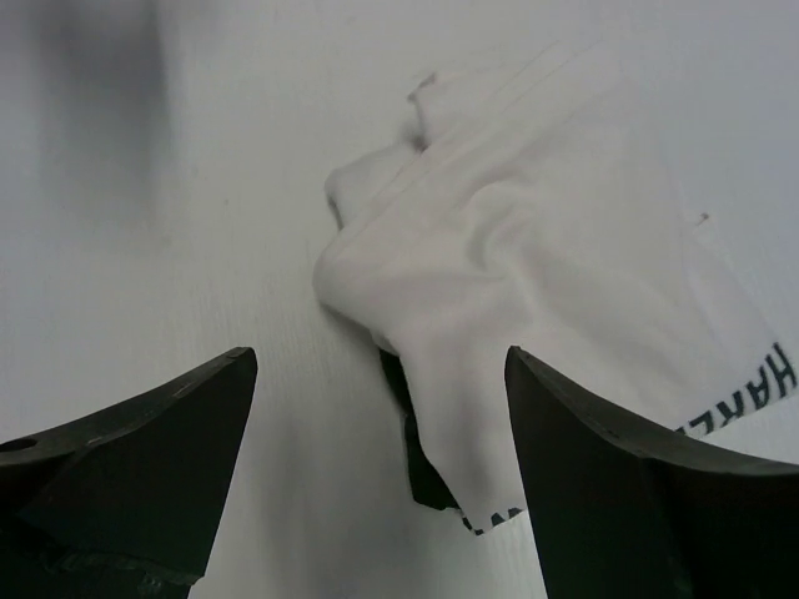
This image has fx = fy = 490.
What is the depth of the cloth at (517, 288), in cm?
23.8
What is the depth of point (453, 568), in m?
0.262
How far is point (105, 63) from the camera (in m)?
0.338
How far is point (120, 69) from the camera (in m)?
0.336
